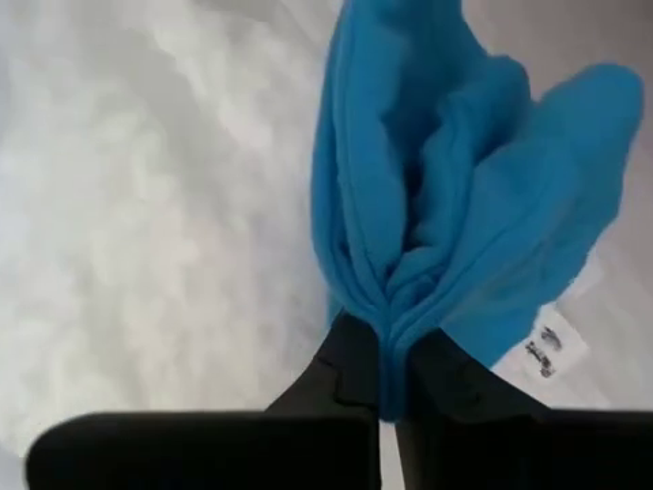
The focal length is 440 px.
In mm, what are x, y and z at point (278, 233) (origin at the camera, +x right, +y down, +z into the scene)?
(-27, -6, 250)

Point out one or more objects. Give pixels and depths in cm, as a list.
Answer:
- folded cream-white cloth [90,233]: 25.3 cm
- turquoise garment [378,320]: 9.1 cm

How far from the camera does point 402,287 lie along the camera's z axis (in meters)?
0.10

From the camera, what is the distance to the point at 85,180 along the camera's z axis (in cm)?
25.2

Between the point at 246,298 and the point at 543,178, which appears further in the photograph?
the point at 246,298

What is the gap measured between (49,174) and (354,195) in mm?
223

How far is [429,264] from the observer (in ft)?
0.33

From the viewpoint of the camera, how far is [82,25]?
250mm

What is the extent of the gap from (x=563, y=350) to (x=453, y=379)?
0.22 m

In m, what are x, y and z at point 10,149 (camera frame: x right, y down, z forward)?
(-0.180, -0.055, 0.253)

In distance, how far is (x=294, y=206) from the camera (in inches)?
9.81

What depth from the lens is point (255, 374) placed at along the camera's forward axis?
0.25m

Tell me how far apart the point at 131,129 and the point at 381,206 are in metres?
0.20

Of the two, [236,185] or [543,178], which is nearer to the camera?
[543,178]

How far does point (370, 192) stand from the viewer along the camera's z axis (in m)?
0.10

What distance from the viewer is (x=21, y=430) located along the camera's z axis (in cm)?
25.5

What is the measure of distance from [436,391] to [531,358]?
8.56 inches
